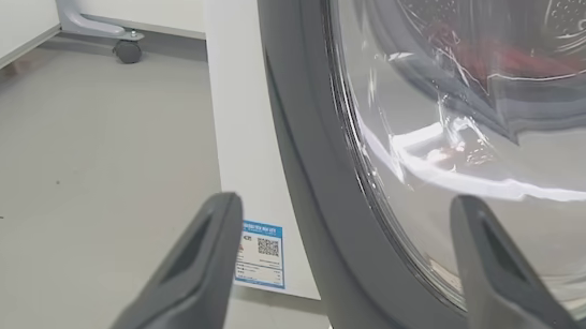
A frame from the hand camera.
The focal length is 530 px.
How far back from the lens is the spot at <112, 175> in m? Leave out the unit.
0.864
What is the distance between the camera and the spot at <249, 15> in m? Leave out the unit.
0.433
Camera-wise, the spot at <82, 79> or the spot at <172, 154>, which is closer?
spot at <172, 154>
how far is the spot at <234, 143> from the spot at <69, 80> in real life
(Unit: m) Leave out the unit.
0.708
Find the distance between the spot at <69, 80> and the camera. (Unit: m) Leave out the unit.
1.093
